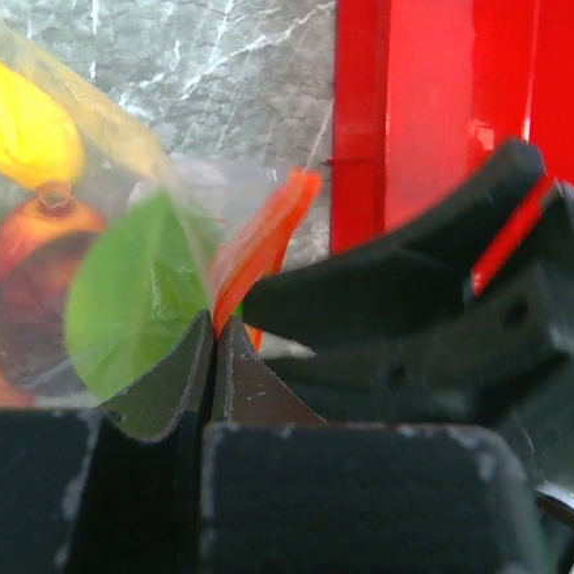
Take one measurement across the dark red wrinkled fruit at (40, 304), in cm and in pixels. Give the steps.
Real size: about 8.3 cm
Edges: (33, 392), (45, 245)
Apparent size = sqrt((45 - 33)^2 + (392 - 245)^2) = 147 px
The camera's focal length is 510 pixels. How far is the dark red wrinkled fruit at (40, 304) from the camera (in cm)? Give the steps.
Distance = focal length * real size / apparent size = 510 * 8.3 / 147 = 28.8 cm
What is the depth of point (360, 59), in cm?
35.4
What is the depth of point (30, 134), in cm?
24.7
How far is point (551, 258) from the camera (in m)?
0.129
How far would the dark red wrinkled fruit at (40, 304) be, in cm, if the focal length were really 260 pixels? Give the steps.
Distance = focal length * real size / apparent size = 260 * 8.3 / 147 = 14.7 cm
